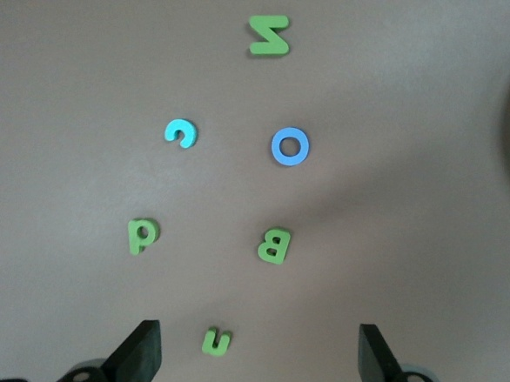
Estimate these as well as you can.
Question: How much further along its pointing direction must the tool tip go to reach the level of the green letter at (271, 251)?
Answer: roughly 15.5cm

